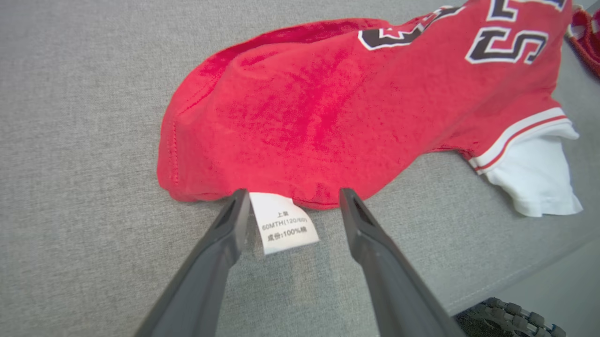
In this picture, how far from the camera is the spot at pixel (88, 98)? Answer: 0.146 m
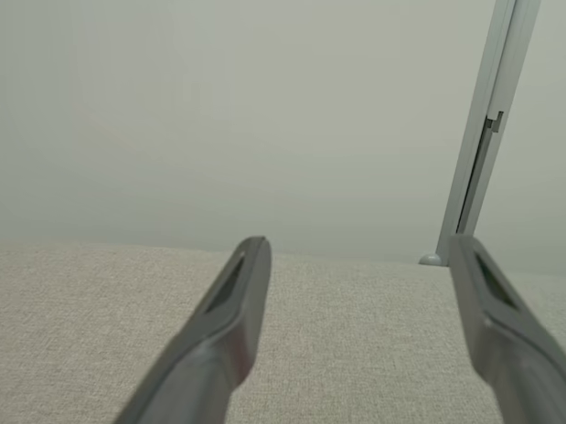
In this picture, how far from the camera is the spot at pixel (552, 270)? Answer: 0.771 m
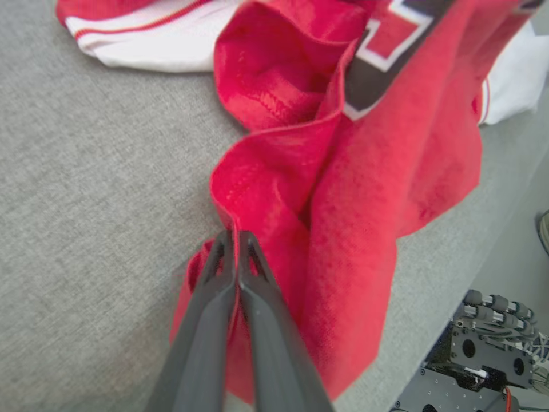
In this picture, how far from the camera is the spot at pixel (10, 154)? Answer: 0.091 m
